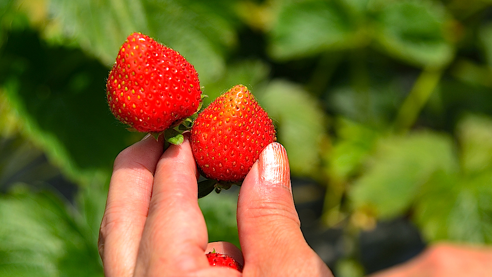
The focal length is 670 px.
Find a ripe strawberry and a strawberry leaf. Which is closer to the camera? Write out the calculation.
Ripe strawberry: at (152, 86), depth: about 22.5 cm
Strawberry leaf: at (482, 191), depth: about 41.6 cm
Depths: 22.5 < 41.6
Closer: ripe strawberry
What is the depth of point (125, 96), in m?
0.23
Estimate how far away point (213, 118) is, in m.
0.23
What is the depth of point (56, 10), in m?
0.33
